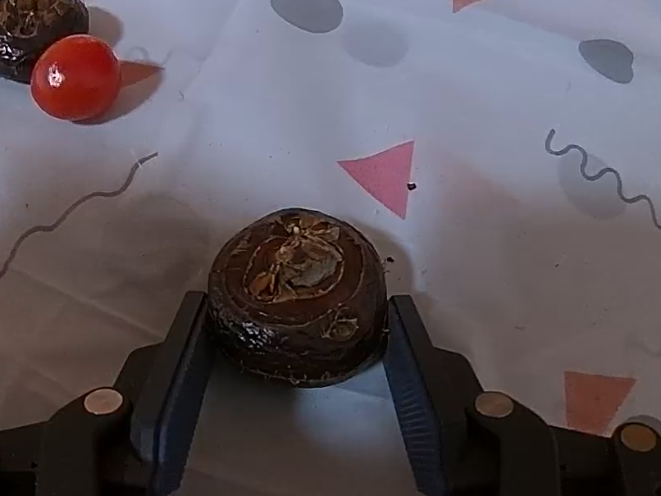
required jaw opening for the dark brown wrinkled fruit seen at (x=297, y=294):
0.040 metres
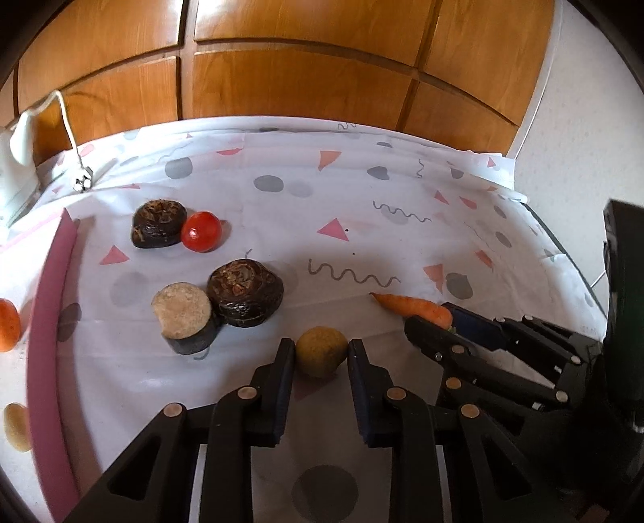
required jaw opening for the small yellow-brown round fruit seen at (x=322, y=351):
0.023 metres
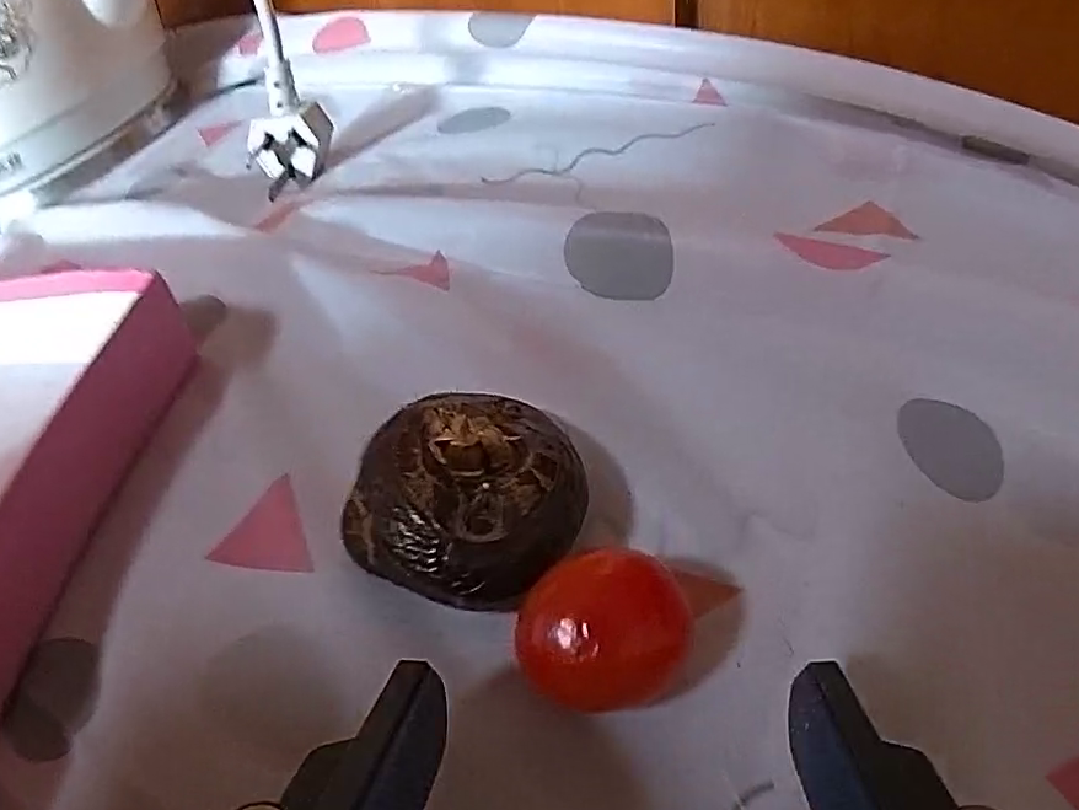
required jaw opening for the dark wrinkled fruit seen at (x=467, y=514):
0.045 metres
